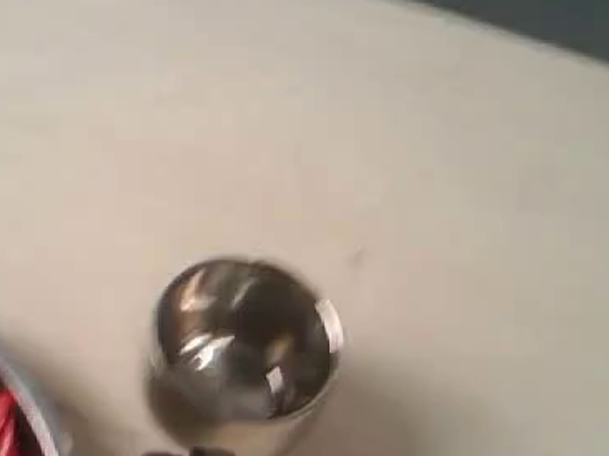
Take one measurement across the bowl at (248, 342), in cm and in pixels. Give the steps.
Real size ≈ 6.5 cm
Edges: (153, 330), (330, 386)
Size in the image = √((330 - 153)² + (386 - 330)²) = 186 px
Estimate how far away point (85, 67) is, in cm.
43.3
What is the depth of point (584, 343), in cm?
37.9
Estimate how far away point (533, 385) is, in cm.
36.7
